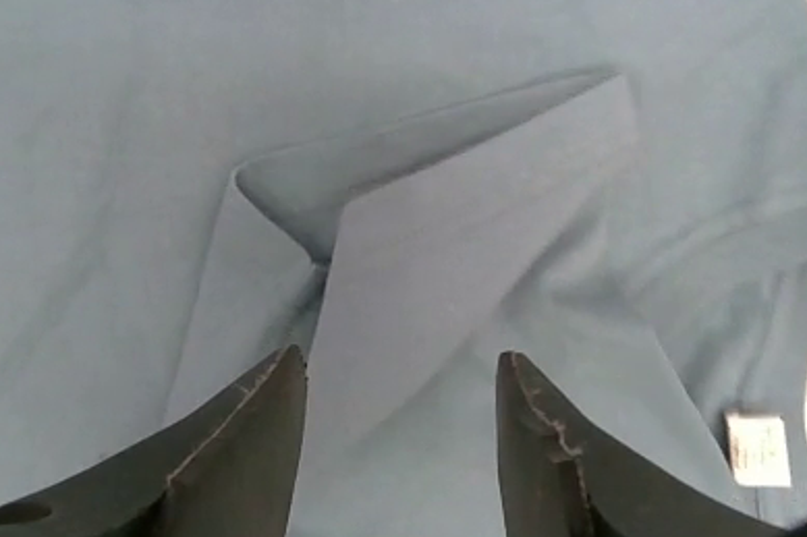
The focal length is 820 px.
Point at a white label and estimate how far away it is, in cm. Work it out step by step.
Pixel: (760, 465)
Endpoints: (758, 415), (758, 486)
Size in the image = 486 - 415 = 71 px
Physical size ≈ 2.8 cm
Distance = focal length * physical size / size in the image = 820 * 2.8 / 71 = 32.3 cm
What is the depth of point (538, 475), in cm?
9.5
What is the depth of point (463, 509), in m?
0.314
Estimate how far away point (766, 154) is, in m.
0.298
